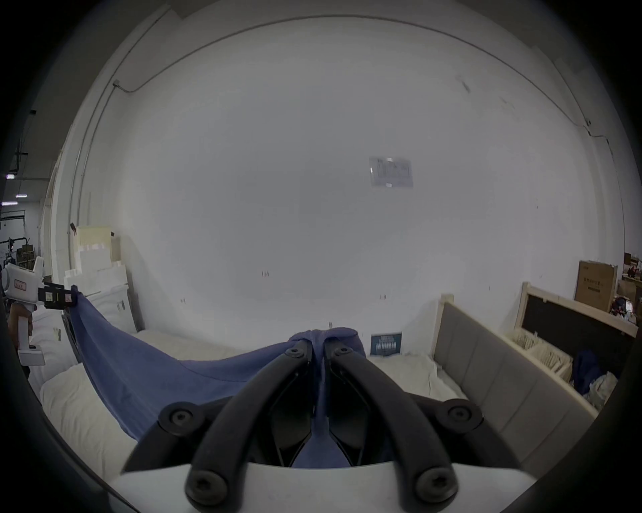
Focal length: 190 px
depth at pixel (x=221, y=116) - 89.8 cm
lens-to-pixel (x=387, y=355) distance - 94.3 cm
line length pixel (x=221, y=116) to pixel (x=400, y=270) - 143.6 cm
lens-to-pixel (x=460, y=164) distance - 82.7 cm
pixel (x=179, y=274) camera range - 103.1 cm
